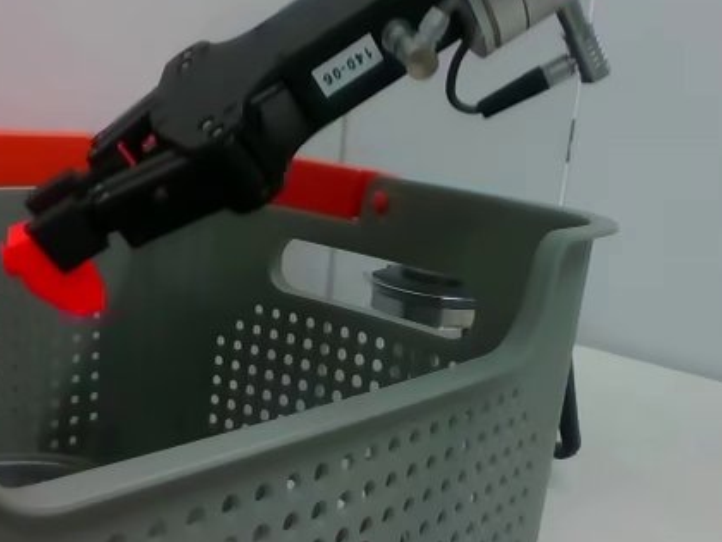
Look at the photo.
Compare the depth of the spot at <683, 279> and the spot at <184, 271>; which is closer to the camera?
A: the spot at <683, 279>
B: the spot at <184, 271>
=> B
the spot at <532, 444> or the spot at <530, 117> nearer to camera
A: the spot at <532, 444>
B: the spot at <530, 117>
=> A
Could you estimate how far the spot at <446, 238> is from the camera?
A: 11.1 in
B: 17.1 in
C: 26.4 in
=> B
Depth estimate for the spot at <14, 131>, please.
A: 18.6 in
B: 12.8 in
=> A
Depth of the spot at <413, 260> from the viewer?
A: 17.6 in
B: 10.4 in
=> A
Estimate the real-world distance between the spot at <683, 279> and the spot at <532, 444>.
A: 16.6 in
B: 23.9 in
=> B
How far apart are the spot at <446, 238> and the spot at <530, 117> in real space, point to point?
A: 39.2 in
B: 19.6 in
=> B
